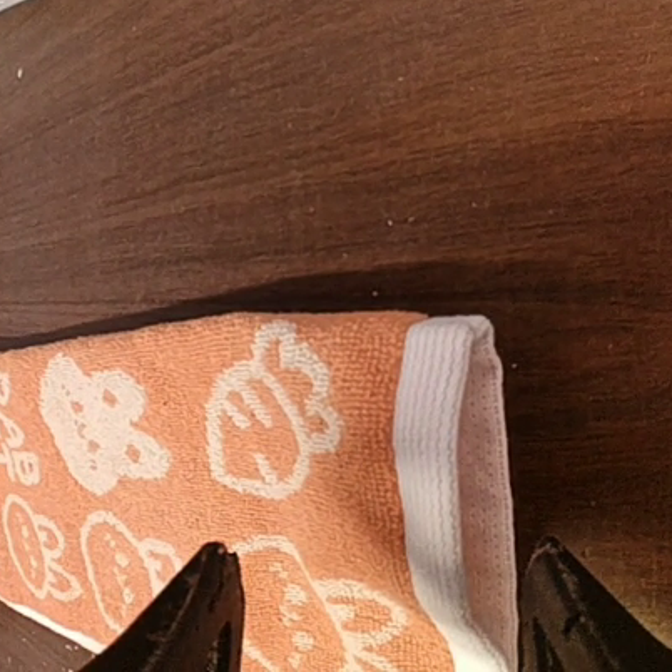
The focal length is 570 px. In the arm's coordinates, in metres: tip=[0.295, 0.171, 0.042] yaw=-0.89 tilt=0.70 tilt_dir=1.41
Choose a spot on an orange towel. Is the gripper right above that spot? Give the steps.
Orange towel: pixel (326, 445)
Going straight down, the gripper lands at: (409, 548)
Gap right in the image ~ -0.021 m
Gap up in the image ~ 0.018 m
Image right, in the arm's axes = (cos(yaw), sin(yaw)) = (cos(-0.89), sin(-0.89)) = (0.629, -0.777)
Image up, in the arm's axes = (-sin(yaw), cos(yaw)) = (0.777, 0.629)
Move = gap right * image right + gap up * image up = -0.021 * (0.629, -0.777) + 0.018 * (0.777, 0.629) = (0.001, 0.028) m
Target = tip + move = (0.295, 0.171) + (0.001, 0.028) = (0.296, 0.199) m
Distance to move = sqrt(0.001**2 + 0.028**2) = 0.028 m
Lined up (within 0.02 m)? 0.028 >= 0.02, so no
